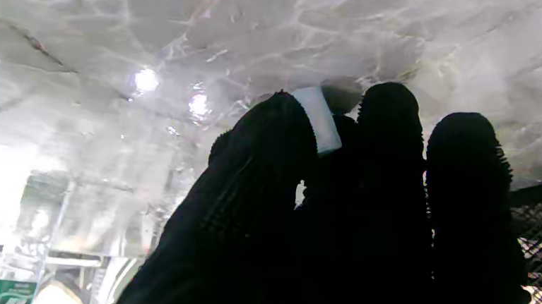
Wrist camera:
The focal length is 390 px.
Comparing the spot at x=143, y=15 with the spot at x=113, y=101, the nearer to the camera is the spot at x=143, y=15.
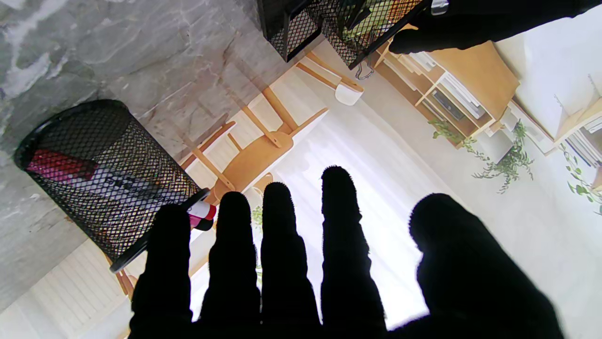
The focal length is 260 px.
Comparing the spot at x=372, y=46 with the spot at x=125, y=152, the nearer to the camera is the spot at x=125, y=152.
